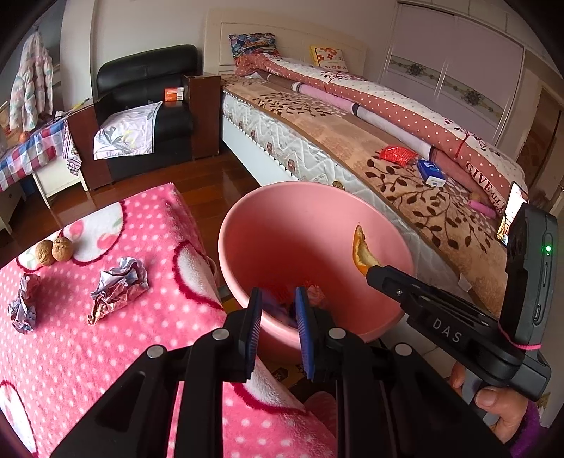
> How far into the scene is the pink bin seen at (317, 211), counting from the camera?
That's 0.318m.
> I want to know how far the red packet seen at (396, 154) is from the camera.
I'd say 0.437m.
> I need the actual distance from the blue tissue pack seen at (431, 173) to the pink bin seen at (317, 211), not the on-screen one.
~0.319m
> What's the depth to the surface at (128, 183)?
Estimated at 1.039m.
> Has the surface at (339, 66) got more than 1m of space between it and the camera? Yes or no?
Yes
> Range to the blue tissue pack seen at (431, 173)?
0.391m.
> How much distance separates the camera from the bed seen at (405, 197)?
Around 0.391m.
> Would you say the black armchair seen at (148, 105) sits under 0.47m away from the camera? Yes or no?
No
